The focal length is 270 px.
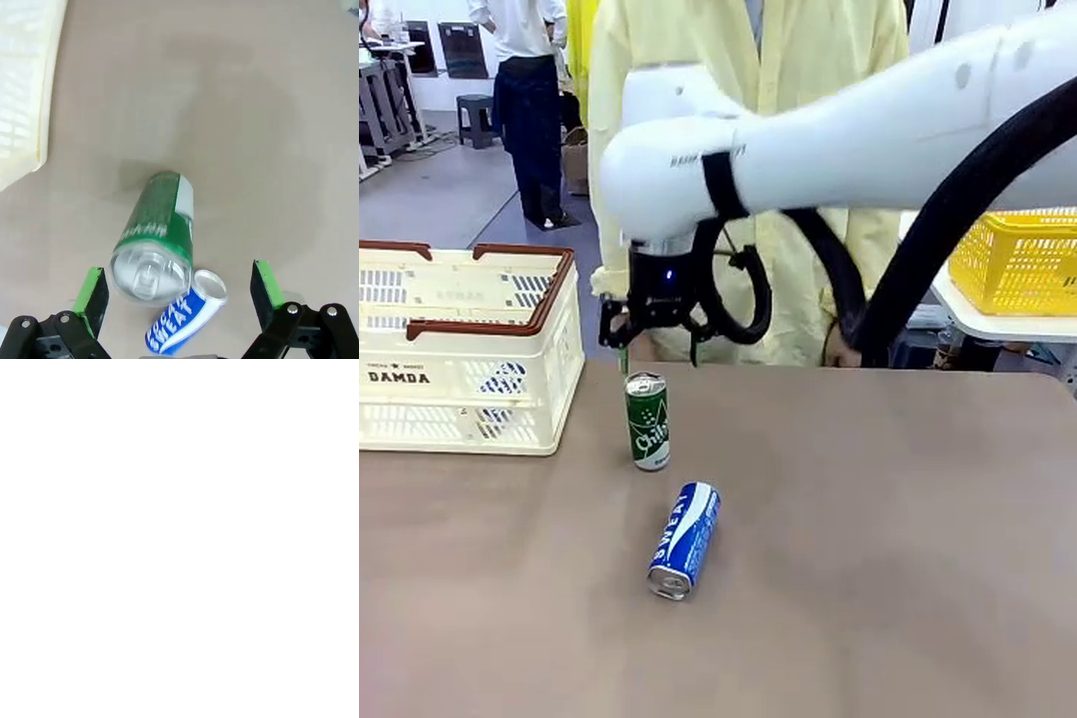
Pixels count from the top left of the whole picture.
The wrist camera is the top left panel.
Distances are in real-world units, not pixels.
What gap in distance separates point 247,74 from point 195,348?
387 mm

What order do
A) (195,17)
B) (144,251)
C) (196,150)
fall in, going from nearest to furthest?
(144,251), (195,17), (196,150)

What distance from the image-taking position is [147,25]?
21.7cm

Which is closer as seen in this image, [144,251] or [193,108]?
[144,251]

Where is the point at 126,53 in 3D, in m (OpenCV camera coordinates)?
(-0.046, -0.116, 0.228)

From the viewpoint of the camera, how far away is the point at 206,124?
250 mm

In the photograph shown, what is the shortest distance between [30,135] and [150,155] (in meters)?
0.127

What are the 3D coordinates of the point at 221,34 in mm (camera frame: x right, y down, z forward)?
(39, -129, 218)

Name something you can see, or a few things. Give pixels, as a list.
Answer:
- green can (155,239)

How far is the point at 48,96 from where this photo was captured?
24.3 centimetres

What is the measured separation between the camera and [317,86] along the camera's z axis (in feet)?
0.757

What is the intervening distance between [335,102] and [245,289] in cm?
24.2

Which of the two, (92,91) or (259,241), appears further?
(259,241)

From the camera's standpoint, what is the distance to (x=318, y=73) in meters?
0.226

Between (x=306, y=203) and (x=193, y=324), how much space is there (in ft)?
0.598

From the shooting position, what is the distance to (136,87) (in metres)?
0.240

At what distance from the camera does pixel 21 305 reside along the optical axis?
0.369 meters

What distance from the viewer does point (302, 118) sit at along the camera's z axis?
0.244 metres
